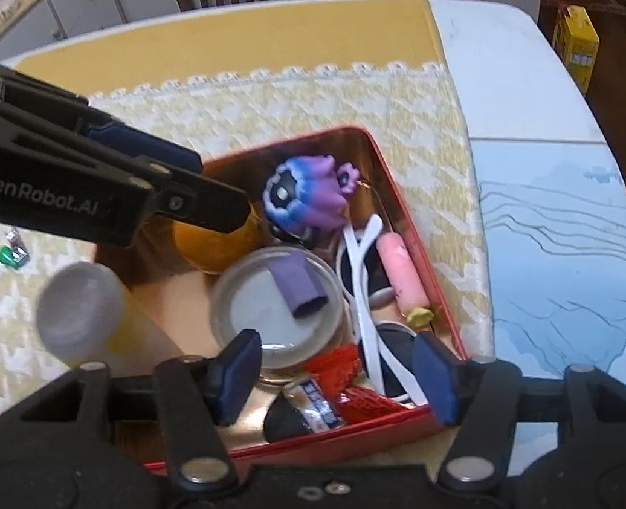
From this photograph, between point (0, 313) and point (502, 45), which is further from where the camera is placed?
point (502, 45)

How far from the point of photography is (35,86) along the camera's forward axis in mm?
159

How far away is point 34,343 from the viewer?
0.294m

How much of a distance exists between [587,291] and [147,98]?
45.3cm

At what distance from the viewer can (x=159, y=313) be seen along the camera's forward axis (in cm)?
28.7

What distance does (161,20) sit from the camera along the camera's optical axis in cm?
57.0

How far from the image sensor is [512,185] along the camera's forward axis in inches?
12.26

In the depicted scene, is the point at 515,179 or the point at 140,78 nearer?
the point at 515,179

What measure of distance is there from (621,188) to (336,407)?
27.8cm

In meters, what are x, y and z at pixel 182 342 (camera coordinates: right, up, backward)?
(-0.082, -0.056, -0.273)

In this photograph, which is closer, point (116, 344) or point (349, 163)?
point (116, 344)

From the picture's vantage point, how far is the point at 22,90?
0.149 metres

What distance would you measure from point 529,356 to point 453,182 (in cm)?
14.0

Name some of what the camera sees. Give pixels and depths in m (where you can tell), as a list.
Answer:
- red mesh scrap (349, 367)
- white strap (364, 282): 0.248 m
- red tin (397, 191): 0.241 m
- round clear lid (277, 300)
- white capped bottle (83, 313): 0.161 m
- pink tube (403, 270): 0.249 m

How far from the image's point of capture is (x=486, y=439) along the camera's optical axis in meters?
0.063

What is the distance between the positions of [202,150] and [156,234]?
0.105m

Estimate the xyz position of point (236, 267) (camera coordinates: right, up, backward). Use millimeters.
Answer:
(-45, -8, -262)

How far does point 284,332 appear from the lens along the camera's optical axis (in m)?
0.240
